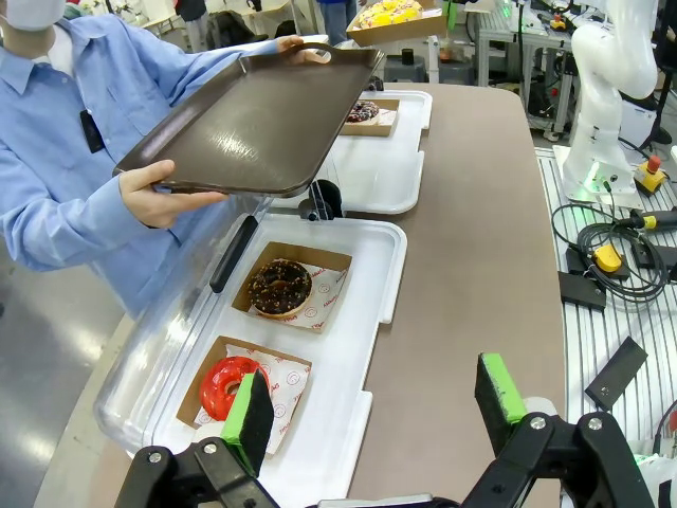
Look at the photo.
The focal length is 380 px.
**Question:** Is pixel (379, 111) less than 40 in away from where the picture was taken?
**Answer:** yes

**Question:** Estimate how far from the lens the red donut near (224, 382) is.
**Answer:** It's about 44.5 cm away.

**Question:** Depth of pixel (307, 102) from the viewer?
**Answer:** The depth is 53.2 cm.

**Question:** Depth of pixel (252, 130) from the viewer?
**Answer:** Around 50.0 cm.

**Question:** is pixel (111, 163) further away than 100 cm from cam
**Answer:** no

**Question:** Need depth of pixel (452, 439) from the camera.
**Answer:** Pixel (452, 439) sits about 40.1 cm away.

